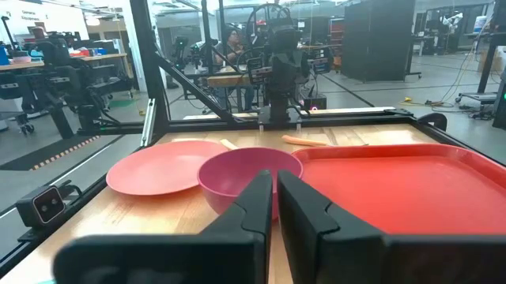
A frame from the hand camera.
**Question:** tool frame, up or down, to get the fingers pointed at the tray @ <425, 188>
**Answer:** down

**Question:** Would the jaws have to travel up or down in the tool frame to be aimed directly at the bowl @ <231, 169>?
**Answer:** down

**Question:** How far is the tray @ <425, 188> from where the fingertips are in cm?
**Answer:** 41.6

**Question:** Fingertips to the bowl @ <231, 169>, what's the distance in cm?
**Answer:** 32.3

